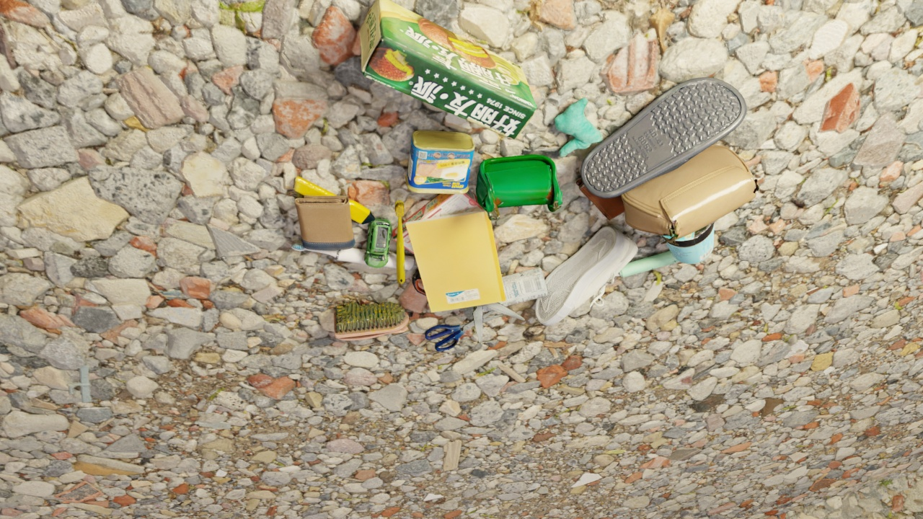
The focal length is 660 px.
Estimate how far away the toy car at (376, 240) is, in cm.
115.3
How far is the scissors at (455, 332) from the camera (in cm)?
139.4
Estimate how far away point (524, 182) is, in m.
1.030
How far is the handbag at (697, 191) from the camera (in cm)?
109.0
